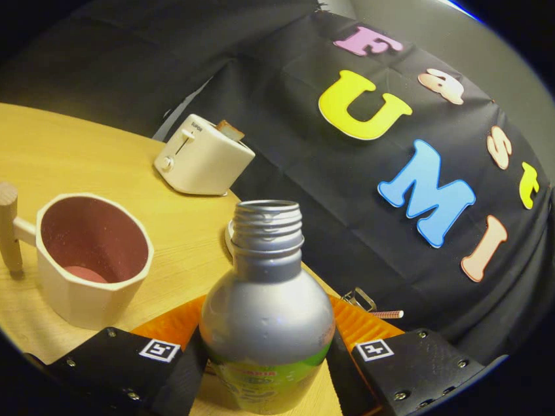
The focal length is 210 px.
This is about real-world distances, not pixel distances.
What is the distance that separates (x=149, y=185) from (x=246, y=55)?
0.94 m

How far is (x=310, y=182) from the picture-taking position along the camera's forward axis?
0.69 meters

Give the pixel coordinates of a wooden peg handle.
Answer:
(6, 229)

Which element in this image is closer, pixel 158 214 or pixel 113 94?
pixel 158 214

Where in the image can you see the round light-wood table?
(56,157)

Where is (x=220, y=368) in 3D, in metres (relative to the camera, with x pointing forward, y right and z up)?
(0.077, -0.027, -0.094)

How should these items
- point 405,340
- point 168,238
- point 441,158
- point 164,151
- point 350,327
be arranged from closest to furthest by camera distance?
point 405,340 < point 350,327 < point 168,238 < point 164,151 < point 441,158

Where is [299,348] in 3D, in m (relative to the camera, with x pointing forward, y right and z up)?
(0.072, 0.010, -0.067)

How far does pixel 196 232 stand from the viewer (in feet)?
1.09

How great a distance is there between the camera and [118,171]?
0.31 metres

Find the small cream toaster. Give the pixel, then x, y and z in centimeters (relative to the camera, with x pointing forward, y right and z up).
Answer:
(203, 157), at (38.7, -14.2, 11.3)

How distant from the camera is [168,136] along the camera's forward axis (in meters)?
0.89

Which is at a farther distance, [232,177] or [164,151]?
[232,177]

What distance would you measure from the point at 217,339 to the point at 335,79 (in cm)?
94.0

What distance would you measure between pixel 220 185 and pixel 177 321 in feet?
1.43

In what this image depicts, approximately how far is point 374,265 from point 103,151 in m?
0.82

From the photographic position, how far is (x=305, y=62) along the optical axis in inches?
28.62

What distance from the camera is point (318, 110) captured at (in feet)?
2.30

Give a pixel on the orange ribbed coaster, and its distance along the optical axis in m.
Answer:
(360, 324), 0.092 m

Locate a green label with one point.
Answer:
[268, 376]

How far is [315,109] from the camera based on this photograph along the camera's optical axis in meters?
0.70

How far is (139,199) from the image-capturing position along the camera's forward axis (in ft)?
0.98
